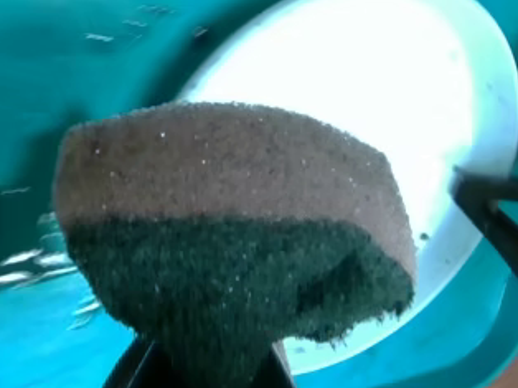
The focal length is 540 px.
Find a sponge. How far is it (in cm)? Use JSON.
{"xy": [235, 223], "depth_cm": 6.8}
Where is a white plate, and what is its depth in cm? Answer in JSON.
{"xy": [378, 53], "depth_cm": 22.3}
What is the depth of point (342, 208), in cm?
7.4
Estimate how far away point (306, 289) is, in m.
0.073
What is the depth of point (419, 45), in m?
0.231
